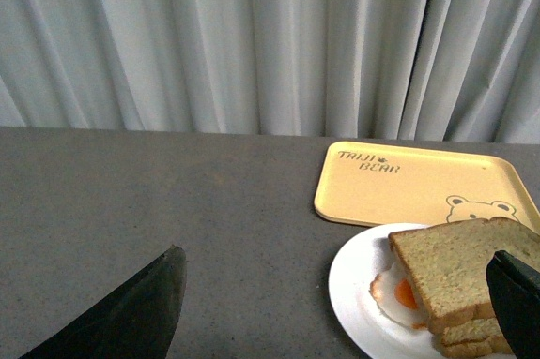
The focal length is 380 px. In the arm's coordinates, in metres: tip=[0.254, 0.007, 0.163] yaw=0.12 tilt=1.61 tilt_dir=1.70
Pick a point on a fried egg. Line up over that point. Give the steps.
Fried egg: at (399, 293)
Spot straight below the gripper: below the image
Error right in the image ≈ 0.100 m
Error up in the image ≈ 0.209 m
Image right, in the arm's axes = (cos(yaw), sin(yaw)) = (cos(0.12), sin(0.12)) = (0.993, 0.120)
Image up, in the arm's axes = (-sin(yaw), cos(yaw)) = (-0.120, 0.993)
Move = error right × image right + error up × image up = 0.100 × (0.993, 0.120) + 0.209 × (-0.120, 0.993) = (0.074, 0.220) m
Goal = tip + move = (0.254, 0.007) + (0.074, 0.220) = (0.328, 0.227) m
Length of the move = √(0.074² + 0.220²) = 0.232 m
Lined up before moving (within 0.02 m)? 0.232 ≥ 0.02, so no
